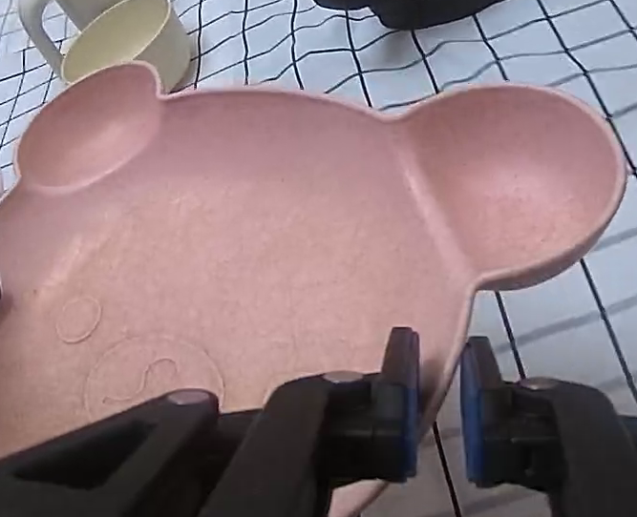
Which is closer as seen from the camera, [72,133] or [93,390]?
[93,390]

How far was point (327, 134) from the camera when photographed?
191mm

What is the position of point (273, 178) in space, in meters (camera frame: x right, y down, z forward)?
(-0.013, -0.022, 0.200)

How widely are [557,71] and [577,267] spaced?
0.450 feet

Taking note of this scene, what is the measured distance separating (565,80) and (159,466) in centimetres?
38.1

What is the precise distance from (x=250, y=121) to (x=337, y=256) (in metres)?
0.050

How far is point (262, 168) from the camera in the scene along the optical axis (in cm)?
20.2

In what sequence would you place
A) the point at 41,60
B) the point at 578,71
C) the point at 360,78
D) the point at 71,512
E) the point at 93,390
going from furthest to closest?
the point at 41,60
the point at 360,78
the point at 578,71
the point at 93,390
the point at 71,512

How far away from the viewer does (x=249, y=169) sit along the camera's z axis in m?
0.204

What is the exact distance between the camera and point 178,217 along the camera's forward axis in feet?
0.693

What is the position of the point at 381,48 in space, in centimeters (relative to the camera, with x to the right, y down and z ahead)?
(4.3, -14.9, 48.9)

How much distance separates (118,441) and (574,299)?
286mm

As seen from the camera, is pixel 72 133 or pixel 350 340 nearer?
pixel 350 340

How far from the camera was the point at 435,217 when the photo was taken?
17.0cm

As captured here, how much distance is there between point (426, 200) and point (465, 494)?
0.180m

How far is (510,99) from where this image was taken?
16.6 centimetres

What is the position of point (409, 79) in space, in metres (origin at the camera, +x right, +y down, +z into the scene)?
(0.059, -0.119, 0.461)

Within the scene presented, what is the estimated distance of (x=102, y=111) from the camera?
0.220 meters

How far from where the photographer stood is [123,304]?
208 millimetres

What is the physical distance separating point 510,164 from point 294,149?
62mm

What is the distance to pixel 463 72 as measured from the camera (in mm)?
440

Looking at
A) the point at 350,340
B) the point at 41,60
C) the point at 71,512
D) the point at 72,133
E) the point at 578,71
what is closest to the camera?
the point at 71,512

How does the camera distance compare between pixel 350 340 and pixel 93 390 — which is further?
pixel 93 390
